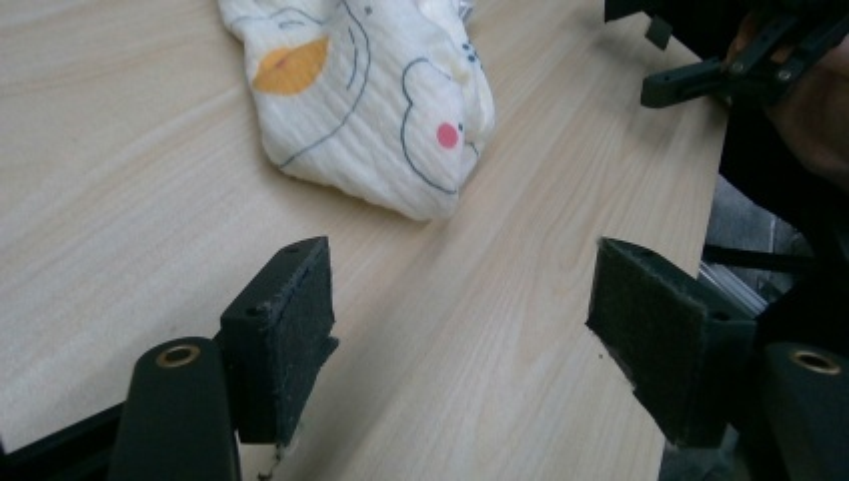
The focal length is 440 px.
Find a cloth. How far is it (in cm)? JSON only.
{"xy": [375, 109], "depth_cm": 15.1}
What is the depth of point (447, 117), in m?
0.153
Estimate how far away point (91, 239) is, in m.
0.131
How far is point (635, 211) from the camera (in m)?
0.246
